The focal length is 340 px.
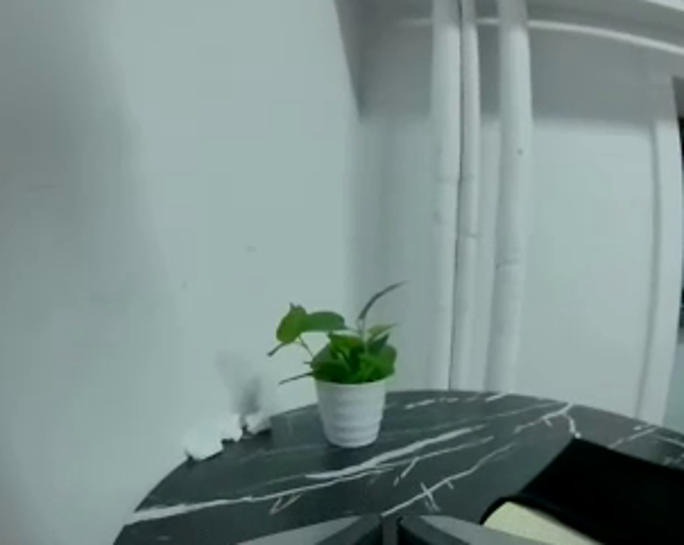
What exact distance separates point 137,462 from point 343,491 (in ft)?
0.76

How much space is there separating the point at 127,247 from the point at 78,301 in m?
0.08

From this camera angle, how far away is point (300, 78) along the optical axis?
740 millimetres

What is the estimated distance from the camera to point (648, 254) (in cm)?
87.5

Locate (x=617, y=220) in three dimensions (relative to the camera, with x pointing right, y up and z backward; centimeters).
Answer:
(86.4, 20.9, -91.4)

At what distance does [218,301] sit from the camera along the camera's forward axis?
0.49 metres

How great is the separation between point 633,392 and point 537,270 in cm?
54.8

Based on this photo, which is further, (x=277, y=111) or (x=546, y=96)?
(x=546, y=96)

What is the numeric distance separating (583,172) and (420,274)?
631mm

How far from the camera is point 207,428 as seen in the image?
1.418 feet

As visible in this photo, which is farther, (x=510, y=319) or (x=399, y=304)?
(x=399, y=304)

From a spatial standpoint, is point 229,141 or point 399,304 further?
point 399,304

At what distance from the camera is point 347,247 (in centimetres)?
106.7

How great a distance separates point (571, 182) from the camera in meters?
0.96

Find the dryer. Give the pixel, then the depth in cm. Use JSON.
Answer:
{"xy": [544, 518], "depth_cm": 16.2}

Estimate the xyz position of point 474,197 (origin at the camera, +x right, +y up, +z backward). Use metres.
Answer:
(0.344, 0.207, -0.878)

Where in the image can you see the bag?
[651, 509]

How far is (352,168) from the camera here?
1.12 meters

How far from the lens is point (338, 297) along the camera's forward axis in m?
0.98
